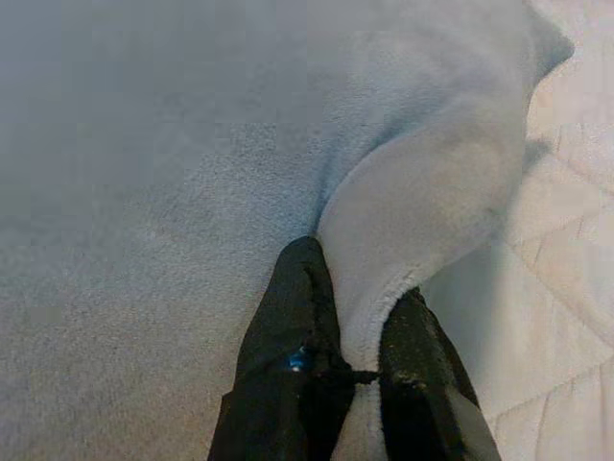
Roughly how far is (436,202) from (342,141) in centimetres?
3.6

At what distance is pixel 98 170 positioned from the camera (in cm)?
9.8

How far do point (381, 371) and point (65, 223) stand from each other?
77 mm

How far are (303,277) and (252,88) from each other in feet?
0.207

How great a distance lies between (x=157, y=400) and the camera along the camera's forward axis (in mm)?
78

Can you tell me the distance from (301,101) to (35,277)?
0.253 ft

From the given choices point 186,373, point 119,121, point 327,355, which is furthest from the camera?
point 119,121

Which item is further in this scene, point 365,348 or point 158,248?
point 158,248

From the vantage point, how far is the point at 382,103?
0.111m

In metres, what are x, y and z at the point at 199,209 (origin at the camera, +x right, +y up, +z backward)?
(-0.027, 0.004, -0.099)

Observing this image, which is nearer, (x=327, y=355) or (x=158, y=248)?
(x=327, y=355)

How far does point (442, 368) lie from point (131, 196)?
0.080 meters

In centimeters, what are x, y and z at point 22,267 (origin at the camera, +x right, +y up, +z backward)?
(-6.0, -0.8, -8.3)

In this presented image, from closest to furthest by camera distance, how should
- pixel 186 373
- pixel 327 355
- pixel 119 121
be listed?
pixel 327 355
pixel 186 373
pixel 119 121

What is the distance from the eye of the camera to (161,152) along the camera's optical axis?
0.337 ft

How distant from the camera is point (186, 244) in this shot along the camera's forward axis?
0.095 m

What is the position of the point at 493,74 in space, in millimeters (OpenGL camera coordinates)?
(63, 51, -130)

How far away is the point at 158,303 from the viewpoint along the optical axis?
3.42 inches

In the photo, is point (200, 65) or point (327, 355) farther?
point (200, 65)

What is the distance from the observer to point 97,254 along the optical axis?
8.9 centimetres

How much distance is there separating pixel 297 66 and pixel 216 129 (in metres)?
0.031

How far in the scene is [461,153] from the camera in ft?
0.319

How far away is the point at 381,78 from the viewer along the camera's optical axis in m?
0.115
